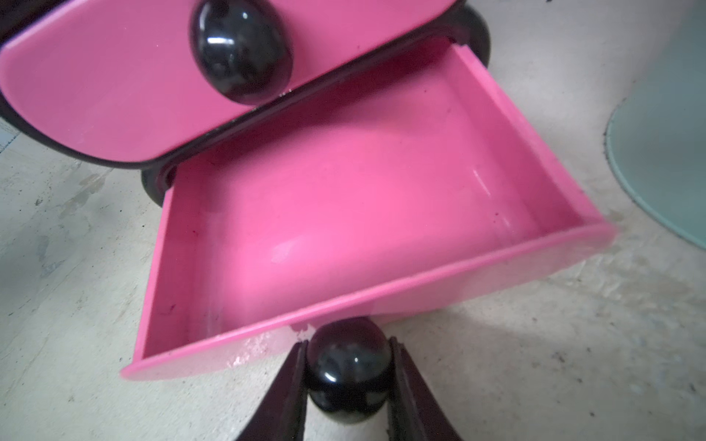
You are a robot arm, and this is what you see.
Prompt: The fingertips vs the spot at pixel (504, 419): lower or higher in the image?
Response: higher

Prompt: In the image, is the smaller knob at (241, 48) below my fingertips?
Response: no

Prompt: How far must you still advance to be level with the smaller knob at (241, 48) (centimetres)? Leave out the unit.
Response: 2.2

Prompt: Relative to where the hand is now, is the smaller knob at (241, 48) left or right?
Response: left

